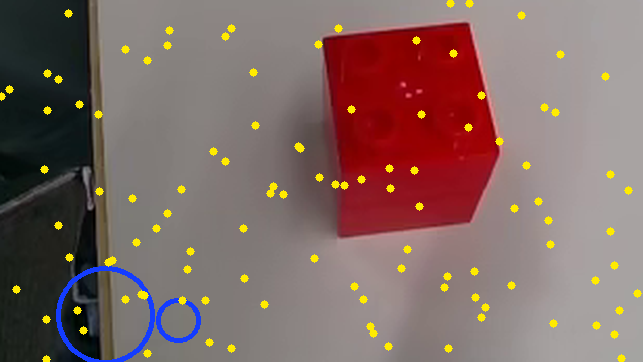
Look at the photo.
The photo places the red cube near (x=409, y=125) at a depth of 15.7 cm.
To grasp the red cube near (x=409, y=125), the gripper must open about 3.1 cm.
